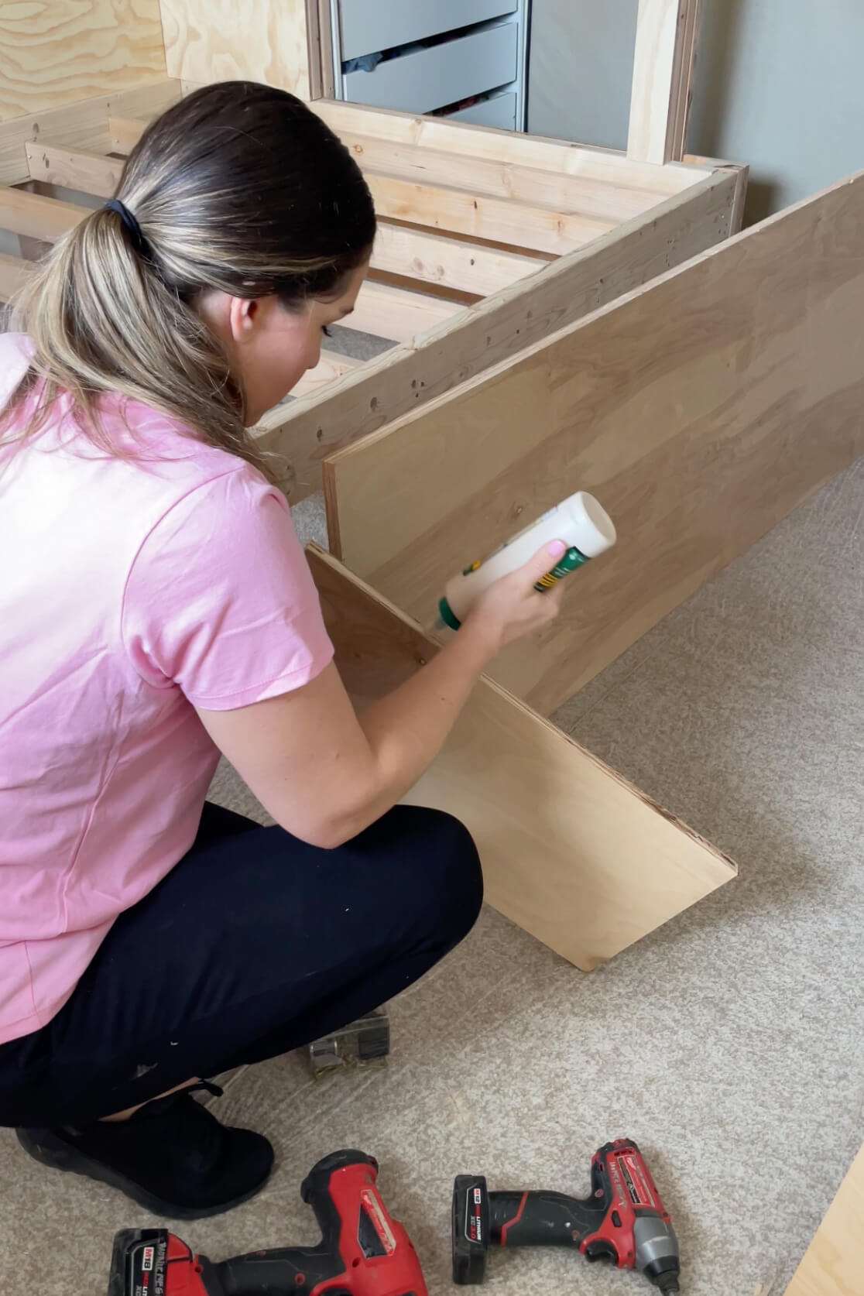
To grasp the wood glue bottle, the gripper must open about 0.06 m.
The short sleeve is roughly 0.17 m across.
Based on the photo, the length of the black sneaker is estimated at 0.26 m.
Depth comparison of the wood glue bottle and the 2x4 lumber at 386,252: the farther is the 2x4 lumber.
